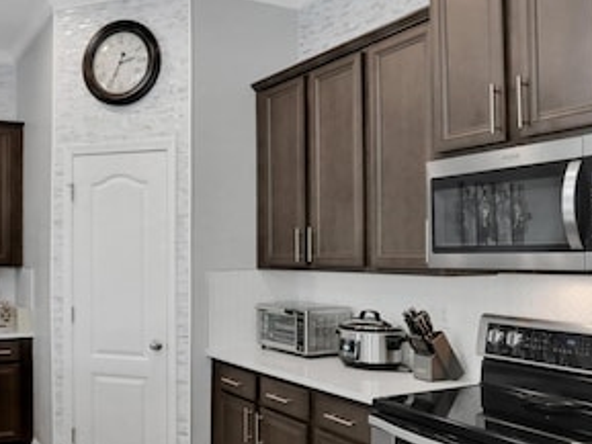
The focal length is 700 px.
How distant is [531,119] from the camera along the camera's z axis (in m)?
2.45

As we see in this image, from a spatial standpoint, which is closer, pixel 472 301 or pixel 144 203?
pixel 472 301

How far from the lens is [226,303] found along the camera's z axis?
4040 mm

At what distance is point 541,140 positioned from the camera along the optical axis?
2.43 meters

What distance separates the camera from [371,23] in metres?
3.79

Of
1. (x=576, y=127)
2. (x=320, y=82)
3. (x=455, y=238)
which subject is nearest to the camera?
(x=576, y=127)

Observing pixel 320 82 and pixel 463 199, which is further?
pixel 320 82

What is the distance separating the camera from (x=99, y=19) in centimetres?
412

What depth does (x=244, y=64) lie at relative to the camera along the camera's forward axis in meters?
4.17

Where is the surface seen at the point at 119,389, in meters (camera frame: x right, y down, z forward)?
(-1.04, 0.99, 4.01)

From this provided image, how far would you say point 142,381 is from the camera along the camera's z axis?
13.1 feet

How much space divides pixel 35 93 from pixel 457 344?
321 cm

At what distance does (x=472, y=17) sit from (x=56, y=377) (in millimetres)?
3041

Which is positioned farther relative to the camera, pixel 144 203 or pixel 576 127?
pixel 144 203

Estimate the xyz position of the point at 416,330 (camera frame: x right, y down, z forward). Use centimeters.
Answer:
(51, 47, 316)

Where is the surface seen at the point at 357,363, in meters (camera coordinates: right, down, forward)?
(0.28, 0.67, 3.37)

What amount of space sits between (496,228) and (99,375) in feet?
8.30

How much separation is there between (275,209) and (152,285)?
32.7 inches

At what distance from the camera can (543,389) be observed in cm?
275

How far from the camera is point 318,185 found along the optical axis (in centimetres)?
369

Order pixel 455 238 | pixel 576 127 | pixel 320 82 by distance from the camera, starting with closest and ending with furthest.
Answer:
pixel 576 127
pixel 455 238
pixel 320 82

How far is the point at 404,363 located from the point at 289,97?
153 centimetres

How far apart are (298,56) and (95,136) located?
1.33 meters
